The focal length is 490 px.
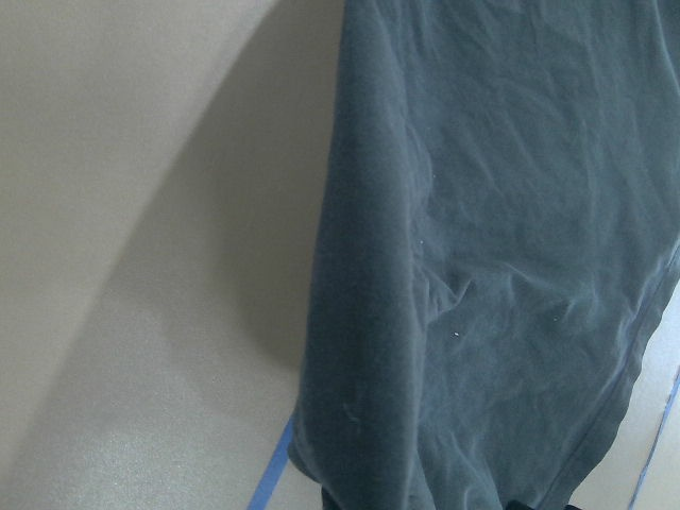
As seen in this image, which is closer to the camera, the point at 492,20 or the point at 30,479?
the point at 30,479

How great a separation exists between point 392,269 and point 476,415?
6.23 inches

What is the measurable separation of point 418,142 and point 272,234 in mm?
95

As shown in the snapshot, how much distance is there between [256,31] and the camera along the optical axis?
21.7cm

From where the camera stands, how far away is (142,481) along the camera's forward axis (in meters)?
0.220

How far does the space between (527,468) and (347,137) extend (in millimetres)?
271

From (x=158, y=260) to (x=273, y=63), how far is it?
0.331ft

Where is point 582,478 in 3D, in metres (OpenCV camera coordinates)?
(0.183, 0.167, 0.373)

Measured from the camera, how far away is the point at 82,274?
19.5 centimetres

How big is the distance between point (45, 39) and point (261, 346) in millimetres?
153

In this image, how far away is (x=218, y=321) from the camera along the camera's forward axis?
226 mm

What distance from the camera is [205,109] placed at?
0.210 meters

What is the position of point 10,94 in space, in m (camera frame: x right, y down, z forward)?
(-0.118, -0.059, 0.176)

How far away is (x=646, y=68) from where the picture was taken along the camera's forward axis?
1.183ft

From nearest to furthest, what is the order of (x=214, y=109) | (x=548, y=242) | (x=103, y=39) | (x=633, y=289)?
(x=103, y=39), (x=214, y=109), (x=548, y=242), (x=633, y=289)

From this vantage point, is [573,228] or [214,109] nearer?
[214,109]

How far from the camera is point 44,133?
18.2 cm

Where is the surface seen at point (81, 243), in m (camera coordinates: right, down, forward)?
(-0.102, -0.006, 0.194)

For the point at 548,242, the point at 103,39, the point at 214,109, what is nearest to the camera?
the point at 103,39

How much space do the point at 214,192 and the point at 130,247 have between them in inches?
1.63

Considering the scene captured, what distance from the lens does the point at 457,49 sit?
0.899 feet

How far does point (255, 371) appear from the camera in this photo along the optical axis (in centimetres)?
24.0
